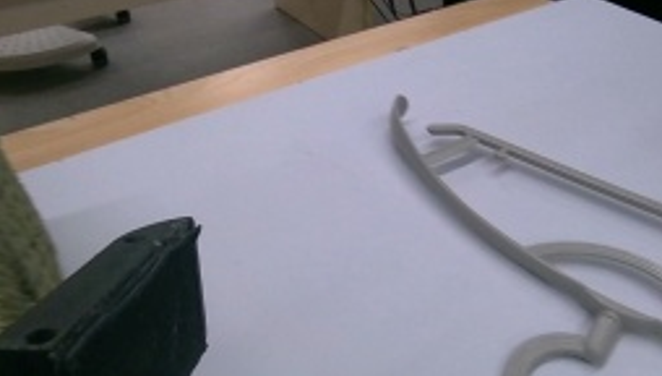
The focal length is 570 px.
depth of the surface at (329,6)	188.2 centimetres.
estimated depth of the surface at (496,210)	36.2 centimetres.
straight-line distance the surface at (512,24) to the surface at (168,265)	58.2 centimetres.
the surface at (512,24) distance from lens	59.2 centimetres.
